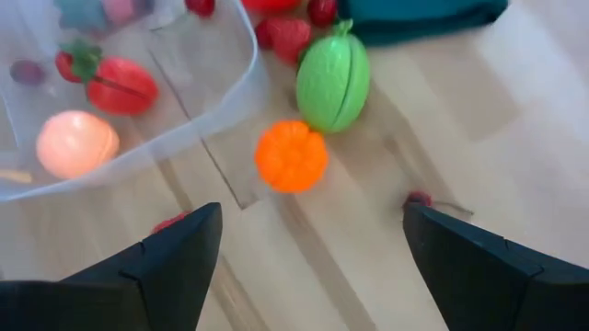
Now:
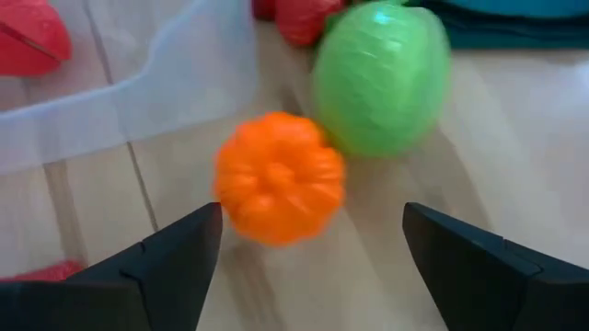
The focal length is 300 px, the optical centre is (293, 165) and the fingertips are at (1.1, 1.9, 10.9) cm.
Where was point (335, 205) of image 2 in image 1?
[325, 162]
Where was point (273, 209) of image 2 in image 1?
[293, 174]
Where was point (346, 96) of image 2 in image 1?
[318, 97]
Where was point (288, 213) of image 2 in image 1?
[302, 174]
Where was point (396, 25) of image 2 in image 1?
[337, 50]
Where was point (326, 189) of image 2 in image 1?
[319, 156]
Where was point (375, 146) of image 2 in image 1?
[338, 126]
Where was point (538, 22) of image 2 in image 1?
[436, 19]
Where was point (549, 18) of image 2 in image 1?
[443, 17]
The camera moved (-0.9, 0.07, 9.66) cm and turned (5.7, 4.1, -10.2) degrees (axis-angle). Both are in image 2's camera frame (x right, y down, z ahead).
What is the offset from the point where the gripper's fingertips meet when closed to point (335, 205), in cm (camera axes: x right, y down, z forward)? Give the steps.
In image 1: (325, 162)
Lens distortion: small
With the camera's turn undone = (325, 162) rotated by (-5.7, -4.1, 10.2) degrees = (301, 196)
Parallax in x = 301 - 335 = -34 px
Pixels from centre = 301 - 293 = 8 px
Depth = (focal length × move right - pixels from centre × move ahead) / parallax = (300 × (-0.9) - 8 × 9.66) / (-34) = (-270 - 77.28) / (-34) = -347.28 / (-34) = 10.2 cm
Right of the camera = (x - centre x) × depth / focal length = (335 - 293) × 10.2 / 300 = 1.4 cm
Down from the camera = (y - centre y) × depth / focal length = (205 - 165) × 10.2 / 300 = 1.4 cm
From the fingertips = (right, down, depth) - fingertips = (1.4, 1.4, 10.2) - (1.1, 1.9, 10.9) = (0.3, -0.5, -0.7) cm
Between the fingers? yes
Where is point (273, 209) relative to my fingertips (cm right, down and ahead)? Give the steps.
In image 1: (293, 174)
Lens distortion: small
With the camera's turn undone = (293, 174) rotated by (-5.7, -4.1, 10.2) degrees = (267, 202)
Parallax in y = 202 - 209 = -7 px, too small to triangulate
Depth by eye ≈ 10.4 cm
Right of the camera = (x - centre x) × depth / focal length = (273 - 293) × 10.4 / 300 = -0.7 cm
Down from the camera = (y - centre y) × depth / focal length = (209 - 165) × 10.4 / 300 = 1.5 cm
From the fingertips = (right, down, depth) - fingertips = (-0.7, 1.5, 10.4) - (1.1, 1.9, 10.9) = (-1.8, -0.4, -0.5) cm
Between the fingers? yes
